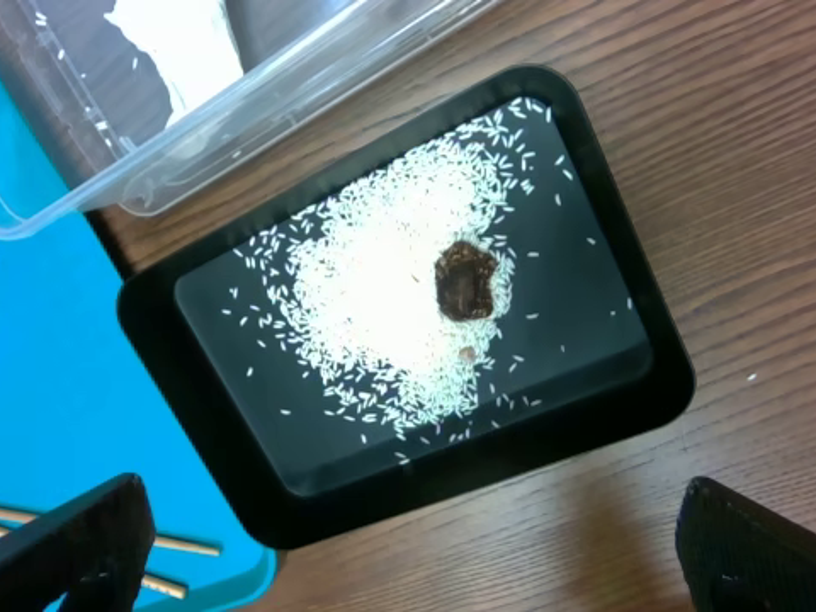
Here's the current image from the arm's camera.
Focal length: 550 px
[request] Tell me which is closer to the gripper's fingertips, the teal tray @ (26,424) or the small brown scrap.
(1) the teal tray
(2) the small brown scrap
[reply] (2) the small brown scrap
[request] Getting the small brown scrap to the black tray @ (619,400) means moving it which way on screen, right or left?
(1) left
(2) right
[reply] (2) right
[request] The black tray @ (619,400) doesn't move. Which direction in the frame, up or down, does the small brown scrap have to travel to reach it?
(1) up
(2) down
[reply] (2) down
